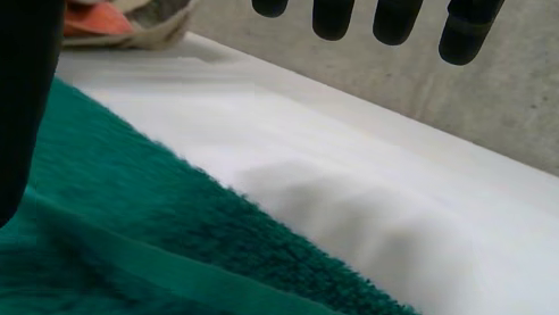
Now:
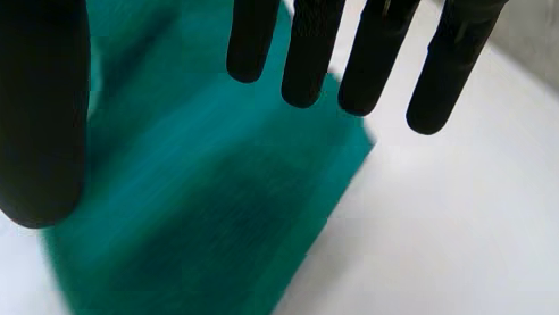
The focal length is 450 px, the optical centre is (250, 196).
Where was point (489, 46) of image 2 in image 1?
out of view
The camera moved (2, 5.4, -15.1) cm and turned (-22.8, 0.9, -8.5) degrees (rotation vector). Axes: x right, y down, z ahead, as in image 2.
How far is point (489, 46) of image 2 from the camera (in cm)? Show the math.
Match in image 1: out of view, so can't triangulate
Estimated depth ≈ 56.4 cm
